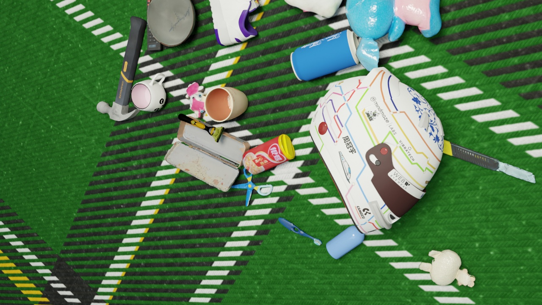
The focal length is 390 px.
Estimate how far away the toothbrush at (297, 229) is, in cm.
102.4
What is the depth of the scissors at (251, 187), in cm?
105.9
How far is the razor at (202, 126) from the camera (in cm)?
104.7
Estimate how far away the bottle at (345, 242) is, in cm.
95.3
